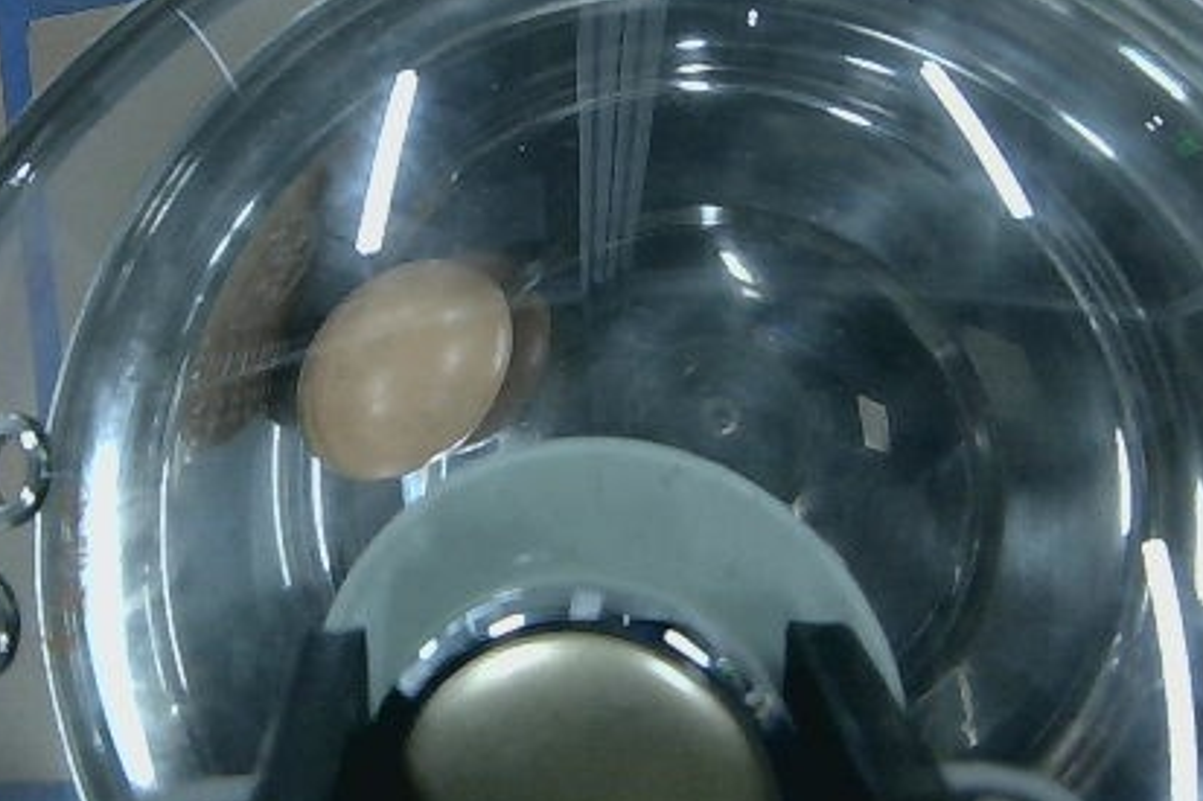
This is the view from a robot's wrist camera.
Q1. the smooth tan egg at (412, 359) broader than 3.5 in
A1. No

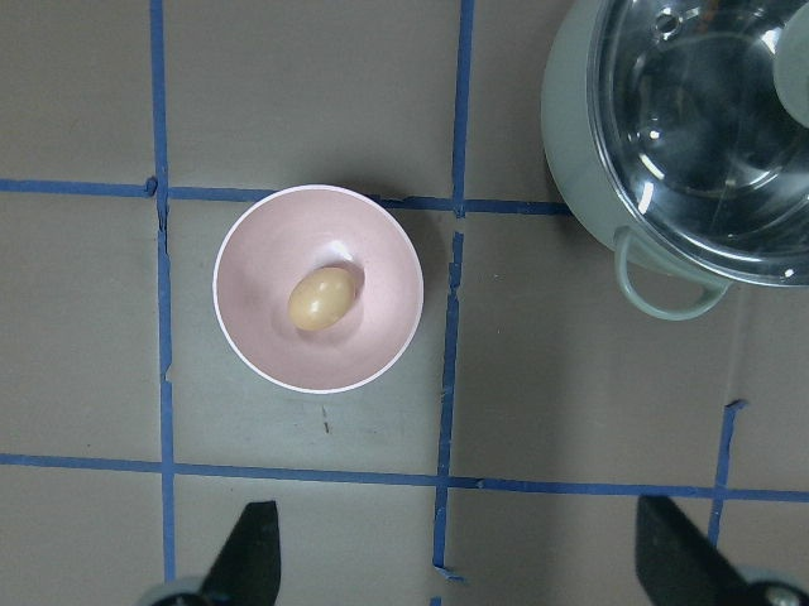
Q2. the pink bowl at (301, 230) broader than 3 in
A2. Yes

